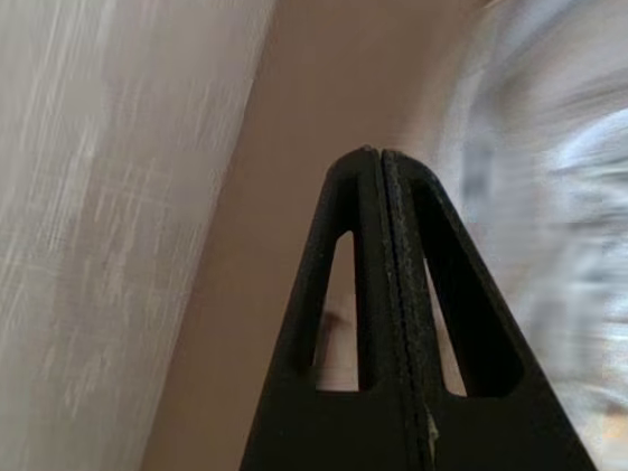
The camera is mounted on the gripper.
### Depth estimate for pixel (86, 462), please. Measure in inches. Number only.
14.2

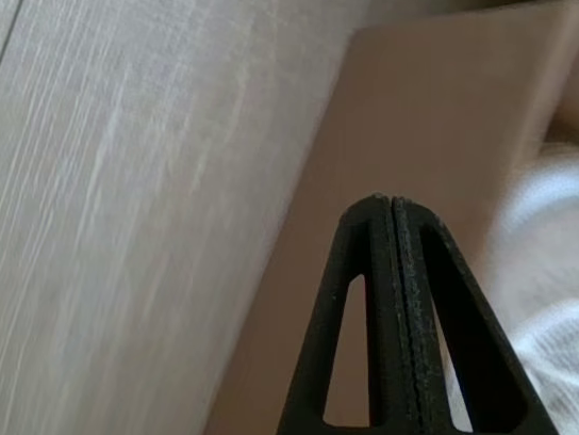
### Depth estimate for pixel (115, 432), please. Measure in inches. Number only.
11.2

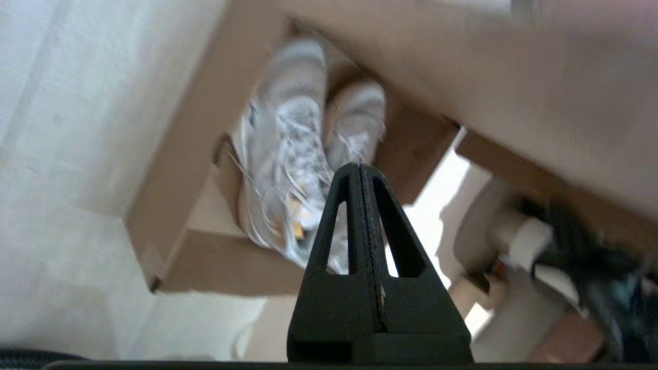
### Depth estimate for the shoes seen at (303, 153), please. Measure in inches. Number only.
15.8

